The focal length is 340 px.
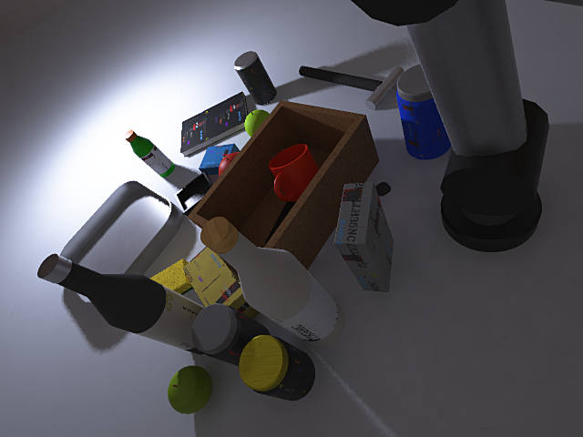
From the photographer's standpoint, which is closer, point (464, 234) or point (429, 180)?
point (464, 234)

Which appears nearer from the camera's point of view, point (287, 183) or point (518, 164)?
point (518, 164)

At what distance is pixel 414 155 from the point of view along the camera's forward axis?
0.61m

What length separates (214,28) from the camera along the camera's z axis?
1315 mm

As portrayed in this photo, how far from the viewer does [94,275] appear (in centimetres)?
41.2

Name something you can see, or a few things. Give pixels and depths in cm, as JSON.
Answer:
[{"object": "bottle", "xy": [129, 301], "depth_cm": 43.6}, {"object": "jar", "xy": [224, 332], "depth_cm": 44.9}, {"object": "box", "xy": [364, 237], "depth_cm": 39.3}]

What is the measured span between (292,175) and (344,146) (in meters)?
0.11

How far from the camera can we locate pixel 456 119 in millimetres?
340

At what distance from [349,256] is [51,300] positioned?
31.42 inches

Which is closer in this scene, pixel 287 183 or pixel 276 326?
pixel 276 326

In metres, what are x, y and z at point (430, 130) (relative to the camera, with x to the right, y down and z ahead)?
(0.226, -0.143, 0.545)

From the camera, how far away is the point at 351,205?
424mm

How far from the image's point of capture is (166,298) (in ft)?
1.59

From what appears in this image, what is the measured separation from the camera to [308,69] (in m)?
0.87

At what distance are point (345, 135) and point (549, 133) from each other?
33.0 cm

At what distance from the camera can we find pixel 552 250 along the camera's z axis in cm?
45.6

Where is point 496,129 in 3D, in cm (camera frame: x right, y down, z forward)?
(20.6, -8.9, 33.6)

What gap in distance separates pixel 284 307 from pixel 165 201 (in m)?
0.59
